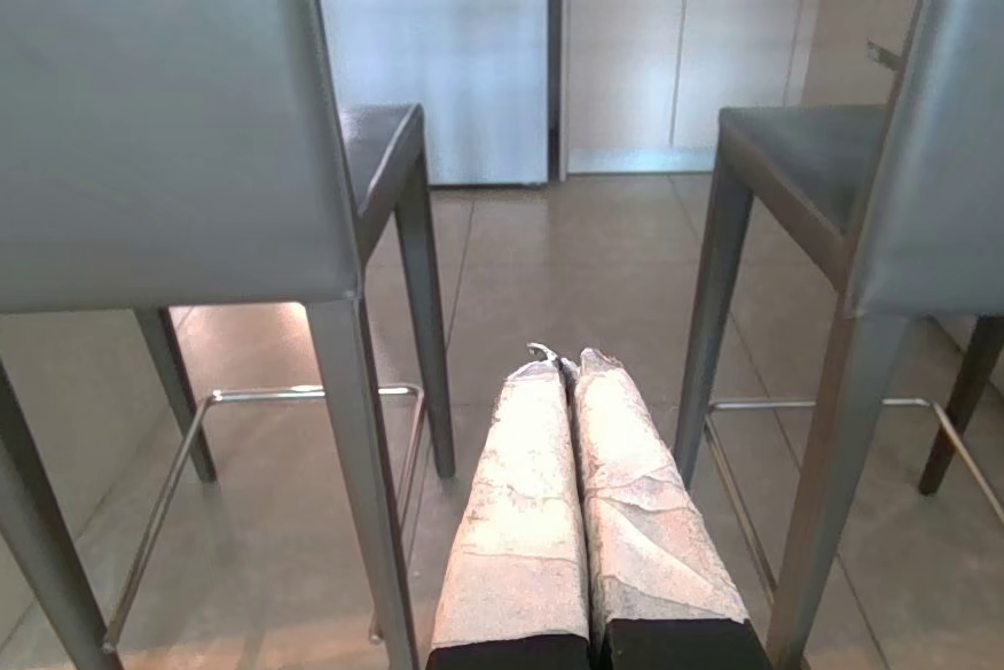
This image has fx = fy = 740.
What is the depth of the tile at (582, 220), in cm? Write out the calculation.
Actual size ≈ 59.9 cm
Opposite edges: (473, 223), (686, 219)
Size in the image = √((686 − 473)² + (223 − 219)²) = 213 px
Distance from the camera = focal length × actual size / size in the image = 740 × 59.9 / 213 = 208.1 cm
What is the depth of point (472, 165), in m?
2.298
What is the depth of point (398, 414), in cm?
136.2
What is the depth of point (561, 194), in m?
2.269
